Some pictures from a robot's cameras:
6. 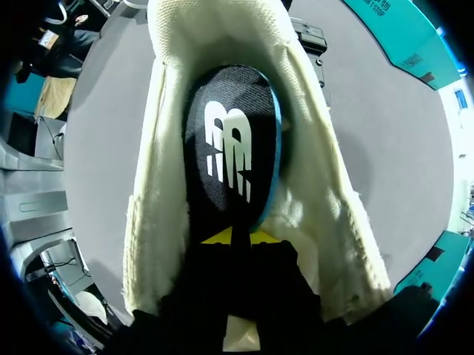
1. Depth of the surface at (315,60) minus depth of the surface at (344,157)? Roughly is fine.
Estimated -4cm.
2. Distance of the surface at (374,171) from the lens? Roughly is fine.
Its depth is about 12cm.
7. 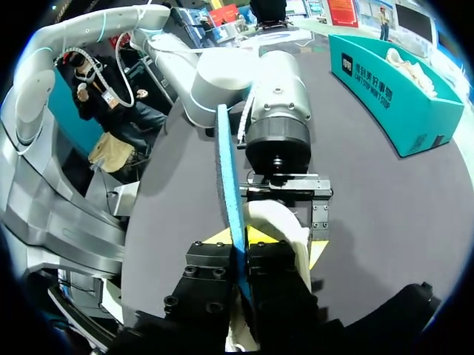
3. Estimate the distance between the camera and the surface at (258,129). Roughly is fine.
Maybe 14cm.
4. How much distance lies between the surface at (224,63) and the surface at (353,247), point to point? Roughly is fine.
34cm or so.
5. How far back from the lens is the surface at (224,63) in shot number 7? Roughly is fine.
About 22cm.
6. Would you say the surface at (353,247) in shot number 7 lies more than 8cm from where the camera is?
Yep.
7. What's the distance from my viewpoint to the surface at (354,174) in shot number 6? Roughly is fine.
Somewhere near 13cm.
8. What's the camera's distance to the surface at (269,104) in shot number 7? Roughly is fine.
Roughly 20cm from the viewpoint.
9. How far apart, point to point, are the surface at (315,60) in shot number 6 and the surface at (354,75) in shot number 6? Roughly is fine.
Around 9cm.
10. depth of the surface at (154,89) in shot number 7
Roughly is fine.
About 155cm from the camera.
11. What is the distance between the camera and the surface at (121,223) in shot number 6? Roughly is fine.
14cm, roughly.
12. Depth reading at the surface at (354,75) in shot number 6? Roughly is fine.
It's about 13cm away.
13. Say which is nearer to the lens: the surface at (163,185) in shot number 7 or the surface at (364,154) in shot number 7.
The nearer one is the surface at (364,154) in shot number 7.
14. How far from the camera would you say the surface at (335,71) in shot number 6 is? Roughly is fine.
Close to 13cm.
